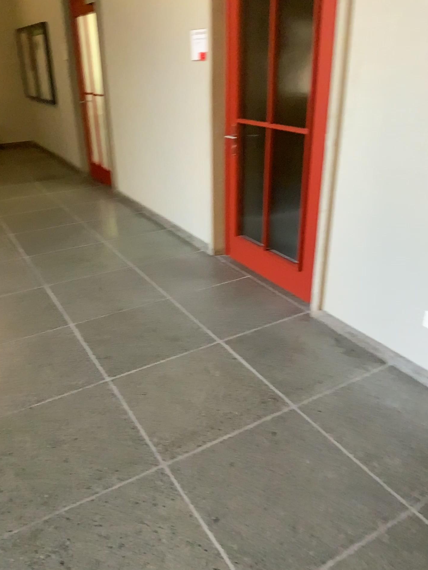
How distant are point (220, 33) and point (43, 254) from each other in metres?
2.26

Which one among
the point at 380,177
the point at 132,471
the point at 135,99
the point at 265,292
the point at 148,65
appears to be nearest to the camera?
the point at 132,471

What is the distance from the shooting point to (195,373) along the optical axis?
255 centimetres

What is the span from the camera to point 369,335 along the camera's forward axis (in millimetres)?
2704

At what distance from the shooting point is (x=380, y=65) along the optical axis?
7.35ft

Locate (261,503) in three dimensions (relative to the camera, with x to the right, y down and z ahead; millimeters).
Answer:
(176, 818, 1801)

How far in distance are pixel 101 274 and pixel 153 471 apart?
207 cm

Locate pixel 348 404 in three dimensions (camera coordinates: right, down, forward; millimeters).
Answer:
(645, 573, 2299)

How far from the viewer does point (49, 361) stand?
2655 millimetres

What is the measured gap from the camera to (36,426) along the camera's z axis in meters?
2.18

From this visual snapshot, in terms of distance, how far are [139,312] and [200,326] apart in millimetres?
446

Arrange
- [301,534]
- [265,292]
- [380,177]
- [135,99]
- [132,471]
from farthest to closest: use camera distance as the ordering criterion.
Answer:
[135,99]
[265,292]
[380,177]
[132,471]
[301,534]

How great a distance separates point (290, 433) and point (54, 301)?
6.37 ft

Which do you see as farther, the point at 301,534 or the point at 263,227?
the point at 263,227

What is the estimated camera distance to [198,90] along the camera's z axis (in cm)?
366

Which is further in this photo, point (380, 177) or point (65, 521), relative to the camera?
point (380, 177)

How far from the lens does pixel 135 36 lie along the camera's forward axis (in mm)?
4373

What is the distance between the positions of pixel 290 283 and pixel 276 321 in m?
0.40

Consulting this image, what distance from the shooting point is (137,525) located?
5.66 feet

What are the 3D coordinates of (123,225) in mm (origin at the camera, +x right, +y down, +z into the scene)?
(-912, -609, 4843)

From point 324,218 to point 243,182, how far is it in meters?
0.95

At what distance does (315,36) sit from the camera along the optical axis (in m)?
2.58

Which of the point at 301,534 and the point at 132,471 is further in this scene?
the point at 132,471
